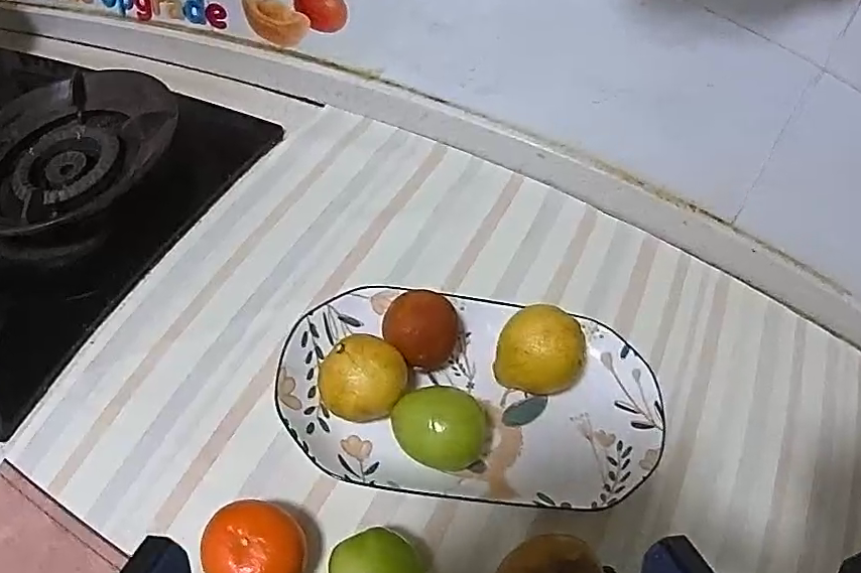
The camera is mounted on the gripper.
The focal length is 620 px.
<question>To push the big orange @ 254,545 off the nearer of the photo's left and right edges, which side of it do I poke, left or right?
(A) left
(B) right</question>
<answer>B</answer>
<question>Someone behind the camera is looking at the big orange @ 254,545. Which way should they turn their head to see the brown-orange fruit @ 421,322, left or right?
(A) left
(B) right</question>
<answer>B</answer>
